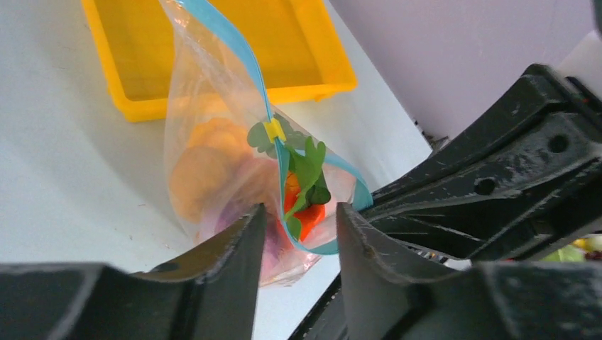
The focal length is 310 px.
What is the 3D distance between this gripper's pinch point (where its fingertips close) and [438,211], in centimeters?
8.0

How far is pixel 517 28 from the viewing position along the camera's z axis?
1.797ft

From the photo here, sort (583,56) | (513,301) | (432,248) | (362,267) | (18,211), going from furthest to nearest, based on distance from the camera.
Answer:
(18,211)
(432,248)
(583,56)
(362,267)
(513,301)

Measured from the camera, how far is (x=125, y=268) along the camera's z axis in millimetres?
320

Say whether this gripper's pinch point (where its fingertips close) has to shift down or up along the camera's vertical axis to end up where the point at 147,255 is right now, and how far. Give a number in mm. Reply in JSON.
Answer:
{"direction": "down", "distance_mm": 75}

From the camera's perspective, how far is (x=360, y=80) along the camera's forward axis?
0.637 m

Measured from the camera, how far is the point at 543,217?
153mm

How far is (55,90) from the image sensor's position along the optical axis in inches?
13.30

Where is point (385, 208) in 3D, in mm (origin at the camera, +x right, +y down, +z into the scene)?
(46, 22, 172)

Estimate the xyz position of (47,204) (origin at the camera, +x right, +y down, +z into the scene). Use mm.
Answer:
(-256, 34, 302)

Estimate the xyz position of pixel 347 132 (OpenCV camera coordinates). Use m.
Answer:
(0.082, -0.071, 0.566)

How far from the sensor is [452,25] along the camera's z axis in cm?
60.8

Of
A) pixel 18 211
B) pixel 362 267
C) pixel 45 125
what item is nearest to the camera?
pixel 362 267

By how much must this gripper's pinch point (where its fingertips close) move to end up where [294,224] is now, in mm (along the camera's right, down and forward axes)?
(-4, 15, 42)

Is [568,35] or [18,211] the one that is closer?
[18,211]

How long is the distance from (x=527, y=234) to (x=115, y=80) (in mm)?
373

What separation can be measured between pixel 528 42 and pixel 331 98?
36.9 centimetres

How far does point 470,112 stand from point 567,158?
625mm

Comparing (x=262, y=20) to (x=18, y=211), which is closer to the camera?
(x=18, y=211)

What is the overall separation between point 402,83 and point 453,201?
0.643 metres

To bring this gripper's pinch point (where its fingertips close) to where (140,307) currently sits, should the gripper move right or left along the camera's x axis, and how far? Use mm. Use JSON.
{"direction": "left", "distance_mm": 20}

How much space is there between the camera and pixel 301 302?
41.5cm

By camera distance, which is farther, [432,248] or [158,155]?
[158,155]

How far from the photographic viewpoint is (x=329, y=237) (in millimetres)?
199

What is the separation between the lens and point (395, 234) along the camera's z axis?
18.8 centimetres

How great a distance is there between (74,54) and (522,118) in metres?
0.449

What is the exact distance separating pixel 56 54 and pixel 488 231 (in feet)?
1.513
